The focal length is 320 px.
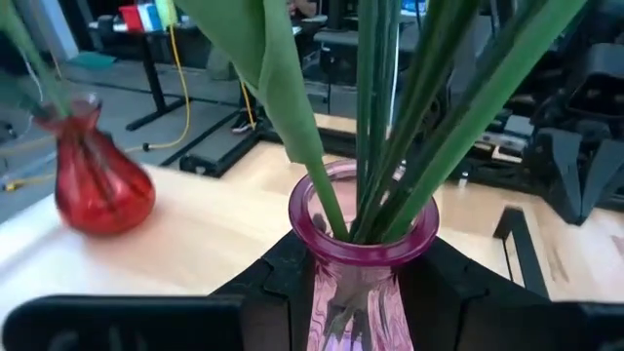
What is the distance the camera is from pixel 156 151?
2.301 meters

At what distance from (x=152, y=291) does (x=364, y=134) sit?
201 mm

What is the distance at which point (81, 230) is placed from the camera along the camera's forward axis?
248mm

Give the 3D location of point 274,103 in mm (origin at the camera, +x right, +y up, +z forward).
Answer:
(-9, 16, 68)

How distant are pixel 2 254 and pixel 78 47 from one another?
5151 mm

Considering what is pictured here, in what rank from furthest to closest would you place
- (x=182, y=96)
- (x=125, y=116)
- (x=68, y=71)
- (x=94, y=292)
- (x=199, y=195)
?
(x=68, y=71) → (x=182, y=96) → (x=125, y=116) → (x=199, y=195) → (x=94, y=292)

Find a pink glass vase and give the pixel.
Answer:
(361, 254)

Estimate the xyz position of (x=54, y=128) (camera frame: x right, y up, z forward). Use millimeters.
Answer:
(-173, 34, 207)

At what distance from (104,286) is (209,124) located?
264.3 centimetres

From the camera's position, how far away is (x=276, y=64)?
6.3 centimetres

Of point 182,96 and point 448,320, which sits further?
point 182,96

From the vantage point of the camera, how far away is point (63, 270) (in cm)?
22.5

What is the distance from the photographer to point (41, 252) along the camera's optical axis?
239mm

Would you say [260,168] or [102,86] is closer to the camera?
[260,168]

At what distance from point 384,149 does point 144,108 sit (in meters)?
3.376

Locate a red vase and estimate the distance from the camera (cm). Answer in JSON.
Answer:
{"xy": [98, 180], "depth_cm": 23.5}

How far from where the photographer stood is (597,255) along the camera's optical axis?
1.413 ft

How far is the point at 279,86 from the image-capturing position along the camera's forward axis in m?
0.065

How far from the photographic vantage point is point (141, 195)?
263 millimetres
